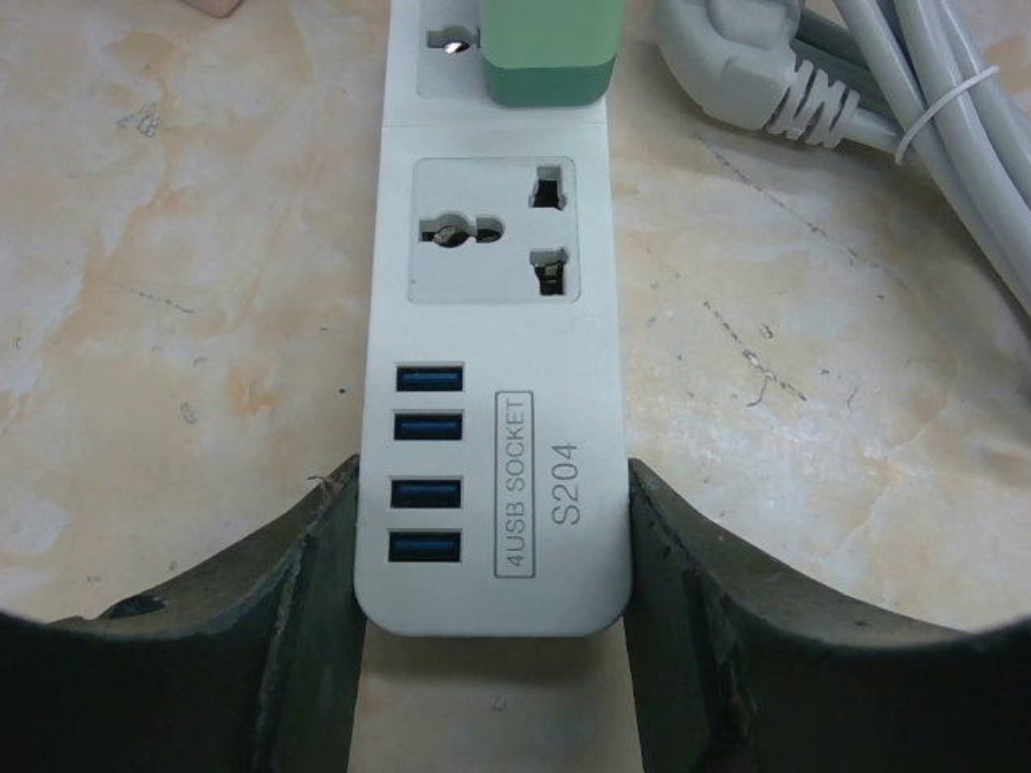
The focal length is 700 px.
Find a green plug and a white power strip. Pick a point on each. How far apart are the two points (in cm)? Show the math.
Green plug: pixel (548, 39), depth: about 13.5 cm
White power strip: pixel (492, 500), depth: about 12.3 cm
Difference in the image plane: about 8.9 cm
Depth difference = 13.5 - 12.3 = 1.2 cm
Distance = sqrt(difference in the image plane^2 + depth difference^2) = sqrt(8.9^2 + 1.2^2) = 9.0 cm
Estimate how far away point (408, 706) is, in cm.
14.1
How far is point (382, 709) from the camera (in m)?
0.141
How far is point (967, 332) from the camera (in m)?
0.163
